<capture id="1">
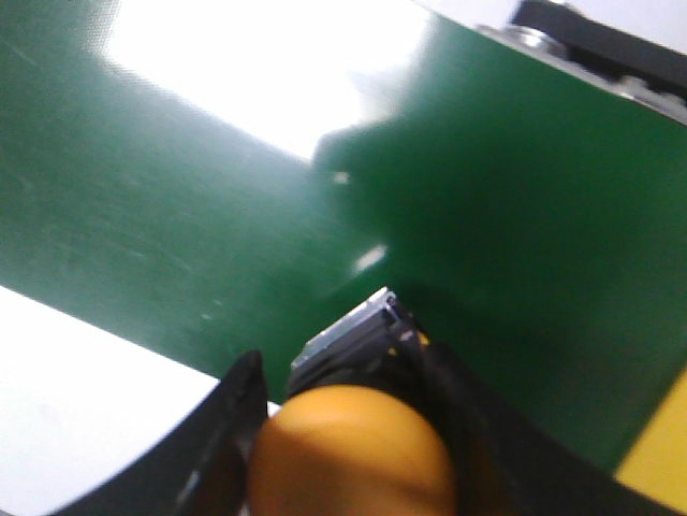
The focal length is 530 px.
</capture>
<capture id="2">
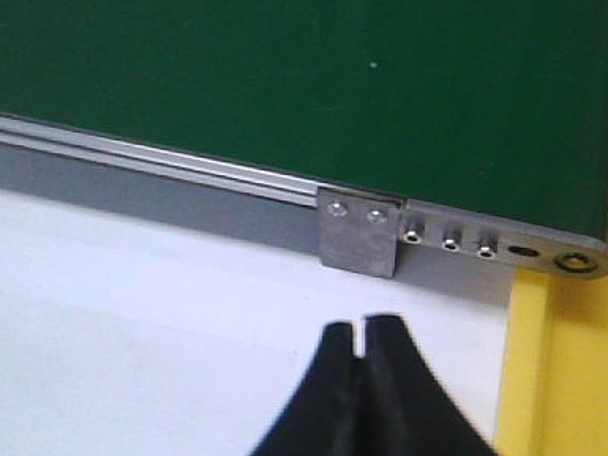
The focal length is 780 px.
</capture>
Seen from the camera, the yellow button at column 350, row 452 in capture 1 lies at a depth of 0.082 metres.
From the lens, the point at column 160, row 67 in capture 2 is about 0.324 metres away.
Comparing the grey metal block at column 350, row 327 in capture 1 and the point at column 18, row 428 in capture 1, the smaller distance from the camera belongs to the grey metal block at column 350, row 327 in capture 1.
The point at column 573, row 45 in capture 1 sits 0.189 metres from the camera.
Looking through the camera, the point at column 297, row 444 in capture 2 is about 0.082 metres away.
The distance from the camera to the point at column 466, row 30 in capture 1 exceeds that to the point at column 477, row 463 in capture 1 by 0.093 metres.
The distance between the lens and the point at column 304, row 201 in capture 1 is 0.185 metres.
